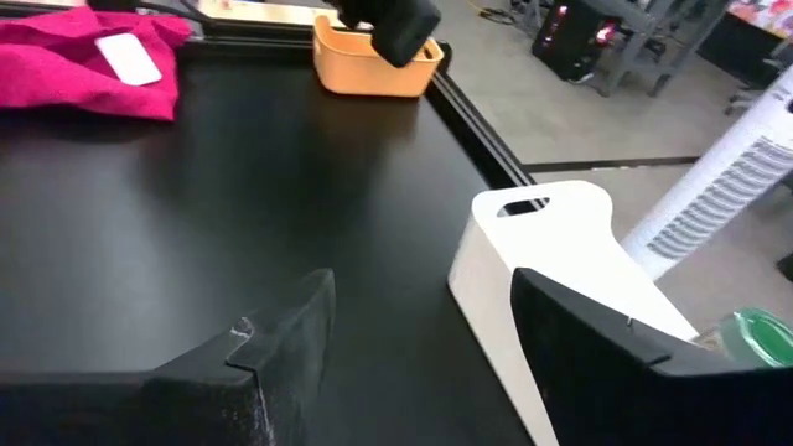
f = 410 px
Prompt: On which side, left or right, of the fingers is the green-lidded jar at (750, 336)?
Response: Confirmed: right.

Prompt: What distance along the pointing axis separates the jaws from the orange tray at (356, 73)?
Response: About 41.1 cm, forward only.

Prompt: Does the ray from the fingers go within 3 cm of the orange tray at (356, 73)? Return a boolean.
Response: false

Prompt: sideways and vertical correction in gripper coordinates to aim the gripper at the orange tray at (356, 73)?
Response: The sideways and vertical offset from the gripper's axis to the orange tray at (356, 73) is 5.6 cm to the left and 5.0 cm up.

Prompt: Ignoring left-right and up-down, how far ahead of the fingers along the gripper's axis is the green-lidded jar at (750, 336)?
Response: Something like 8.7 cm.

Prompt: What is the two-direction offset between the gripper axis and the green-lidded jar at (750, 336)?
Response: You'd move 18.4 cm to the right and 8.1 cm down.

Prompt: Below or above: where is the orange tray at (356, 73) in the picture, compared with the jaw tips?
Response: The orange tray at (356, 73) appears above the jaw tips in the picture.

